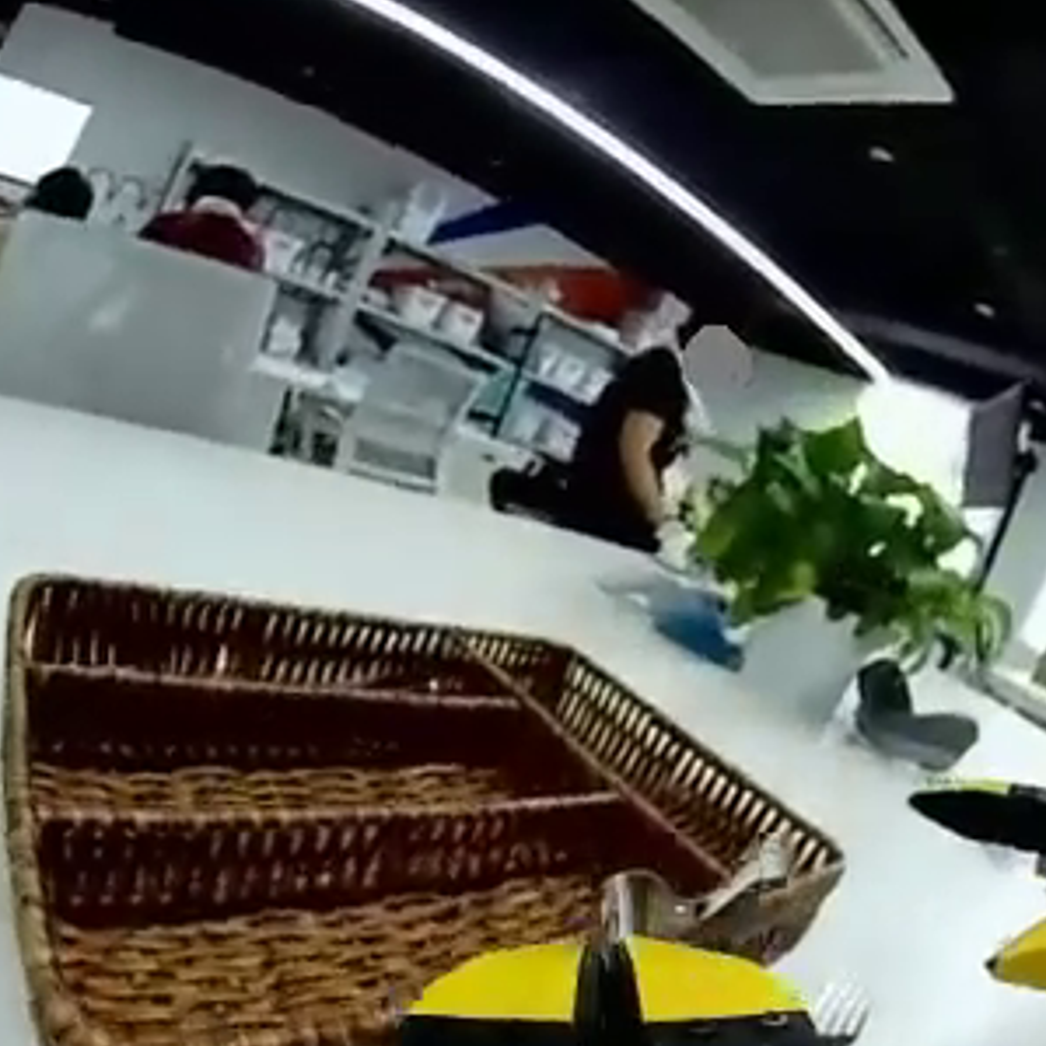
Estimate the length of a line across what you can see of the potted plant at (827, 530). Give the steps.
Actual size ≈ 25.9 cm
Endpoints: (781, 425), (882, 653)
Size in pixels = √((882 - 781)² + (653 - 425)²) = 249 px
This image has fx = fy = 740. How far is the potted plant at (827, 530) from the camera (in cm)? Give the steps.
Distance = focal length · actual size / size in pixels = 740 · 25.9 / 249 = 77.0 cm
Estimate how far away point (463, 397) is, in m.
2.468
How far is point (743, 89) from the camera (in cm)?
214.6
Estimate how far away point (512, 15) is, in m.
2.299
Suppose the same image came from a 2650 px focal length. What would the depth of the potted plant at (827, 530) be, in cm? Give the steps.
Distance = focal length · actual size / size in pixels = 2650 · 25.9 / 249 = 275.6 cm
